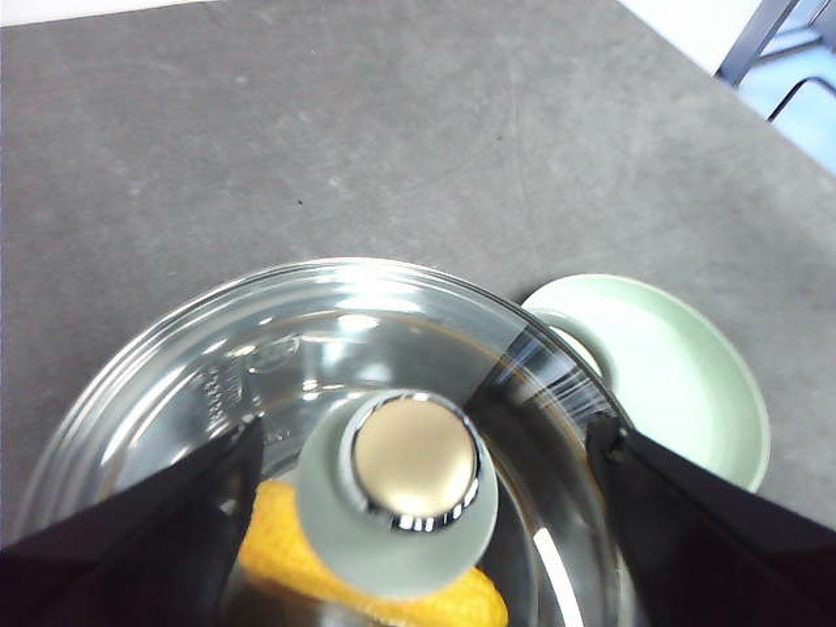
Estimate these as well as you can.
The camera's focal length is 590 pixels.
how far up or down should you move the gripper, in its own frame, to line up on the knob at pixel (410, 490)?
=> 4 centimeters down
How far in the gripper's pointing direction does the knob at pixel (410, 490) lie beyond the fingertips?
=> approximately 4 centimeters
